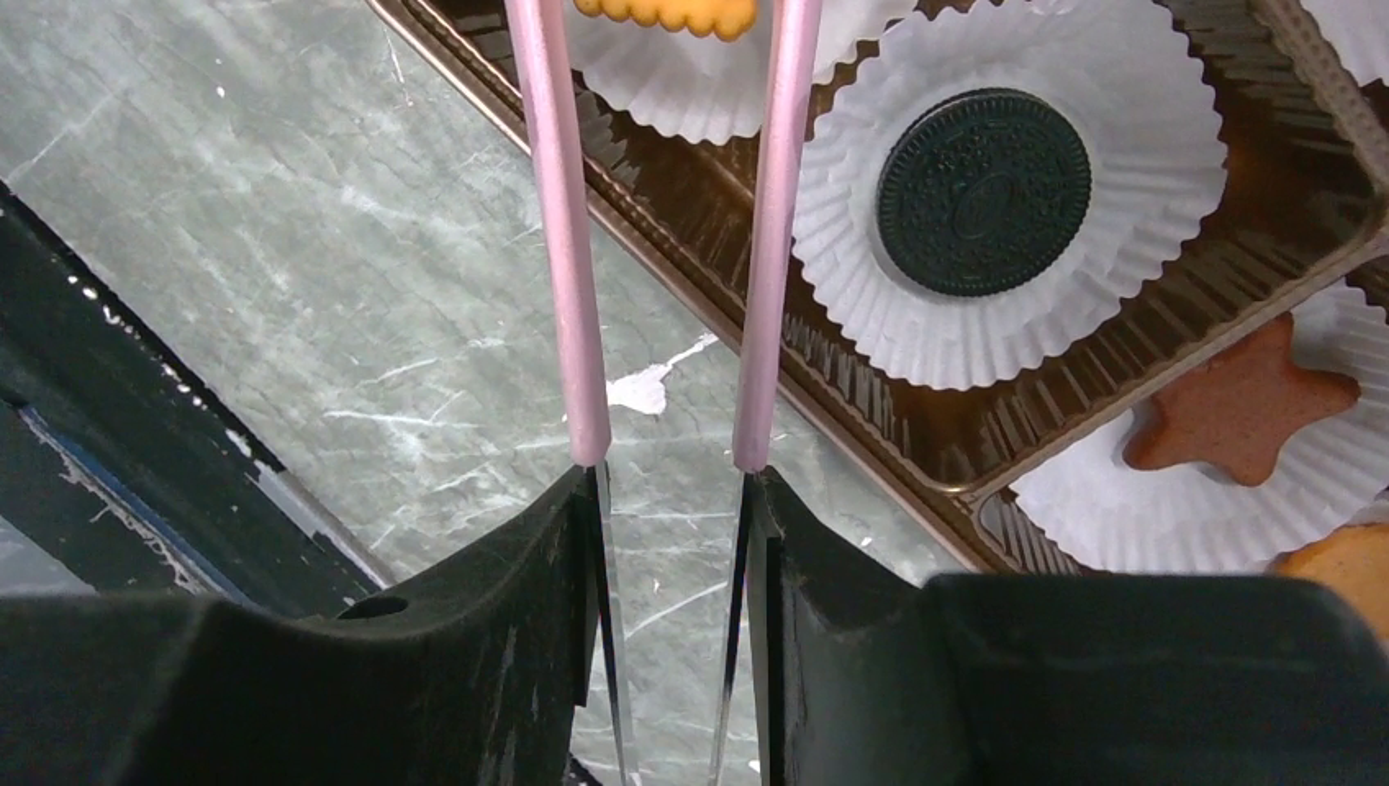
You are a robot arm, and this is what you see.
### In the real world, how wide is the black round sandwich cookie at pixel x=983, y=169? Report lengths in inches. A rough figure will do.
2 inches

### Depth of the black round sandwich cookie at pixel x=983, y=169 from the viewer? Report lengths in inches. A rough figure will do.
6 inches

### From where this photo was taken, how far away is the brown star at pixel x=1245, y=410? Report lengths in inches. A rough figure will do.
7 inches

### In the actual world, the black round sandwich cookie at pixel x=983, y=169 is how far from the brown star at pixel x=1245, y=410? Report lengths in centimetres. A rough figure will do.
9 centimetres

